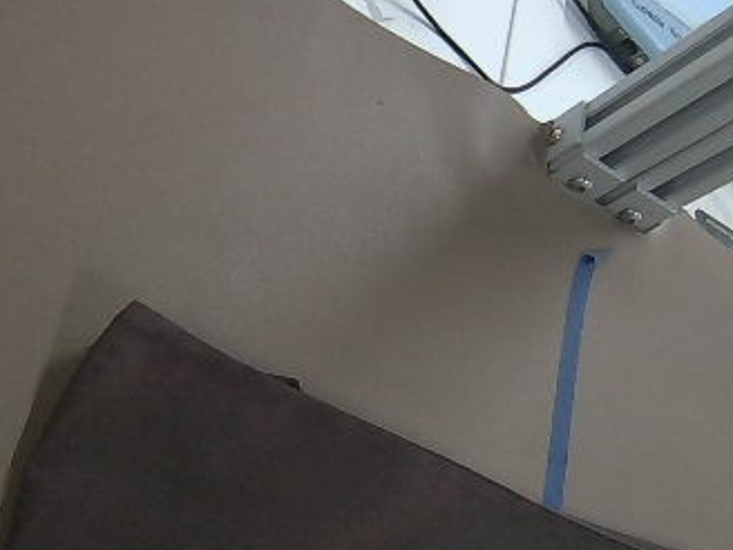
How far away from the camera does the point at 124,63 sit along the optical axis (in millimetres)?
394

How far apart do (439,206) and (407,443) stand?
11.2 centimetres

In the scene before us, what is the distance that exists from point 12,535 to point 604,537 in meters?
0.250

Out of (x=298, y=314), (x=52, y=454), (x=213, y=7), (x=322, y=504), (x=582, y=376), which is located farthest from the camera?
(x=582, y=376)

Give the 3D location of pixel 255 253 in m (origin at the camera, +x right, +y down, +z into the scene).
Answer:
(-0.042, -0.008, 0.397)

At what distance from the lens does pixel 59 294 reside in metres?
0.345

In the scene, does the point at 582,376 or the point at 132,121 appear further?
the point at 582,376

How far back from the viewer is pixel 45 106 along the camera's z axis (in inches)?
14.51

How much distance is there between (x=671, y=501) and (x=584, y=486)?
0.052 metres

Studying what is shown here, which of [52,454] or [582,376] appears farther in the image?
[582,376]

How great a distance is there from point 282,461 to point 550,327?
0.157 meters

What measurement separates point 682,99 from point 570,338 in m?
0.112

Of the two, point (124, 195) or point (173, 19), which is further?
point (173, 19)

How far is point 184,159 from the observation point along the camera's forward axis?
394 mm

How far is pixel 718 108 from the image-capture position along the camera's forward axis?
44.8cm

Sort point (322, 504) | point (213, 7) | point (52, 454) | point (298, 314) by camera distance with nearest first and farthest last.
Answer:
1. point (52, 454)
2. point (322, 504)
3. point (298, 314)
4. point (213, 7)

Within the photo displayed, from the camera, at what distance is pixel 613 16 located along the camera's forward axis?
2.415ft

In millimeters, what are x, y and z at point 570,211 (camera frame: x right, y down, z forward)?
(96, -30, 507)

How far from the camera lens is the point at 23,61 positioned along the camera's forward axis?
37.0 cm

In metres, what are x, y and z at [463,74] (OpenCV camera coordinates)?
(0.045, -0.094, 0.500)

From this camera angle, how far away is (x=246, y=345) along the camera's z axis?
0.380m

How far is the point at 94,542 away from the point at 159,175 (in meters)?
0.139

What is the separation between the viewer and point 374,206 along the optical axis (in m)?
0.439
